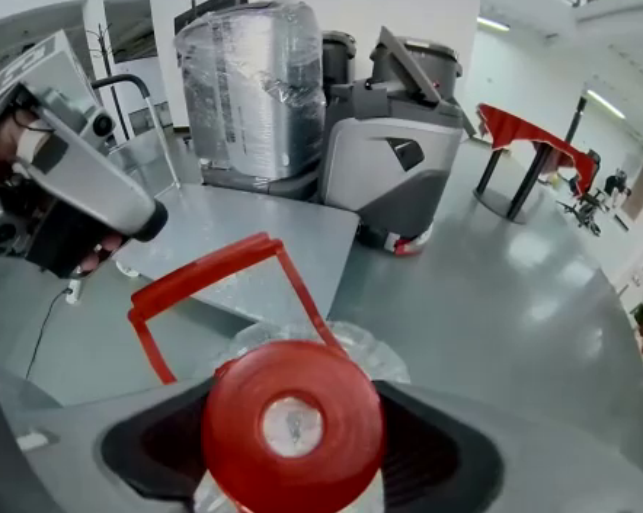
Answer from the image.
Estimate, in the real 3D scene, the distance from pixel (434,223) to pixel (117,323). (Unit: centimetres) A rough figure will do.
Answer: About 182 centimetres.
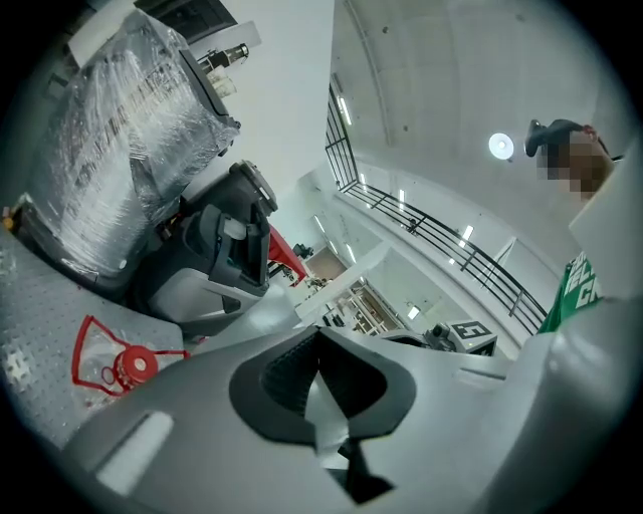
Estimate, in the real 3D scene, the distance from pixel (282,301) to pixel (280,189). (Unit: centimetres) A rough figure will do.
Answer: About 200 centimetres.
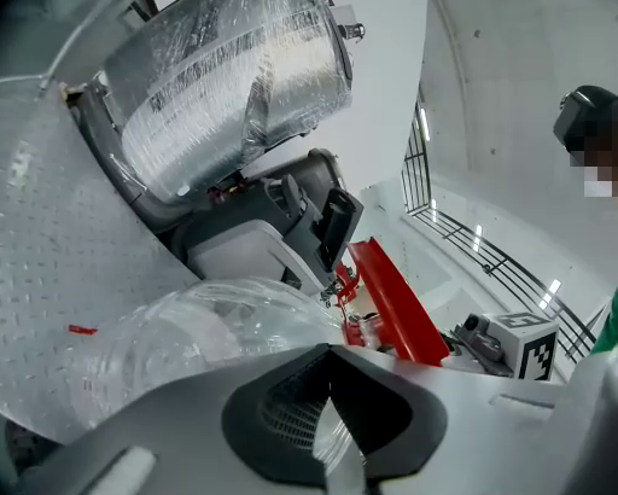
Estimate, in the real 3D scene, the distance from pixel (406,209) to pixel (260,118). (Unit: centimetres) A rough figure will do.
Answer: About 473 centimetres.
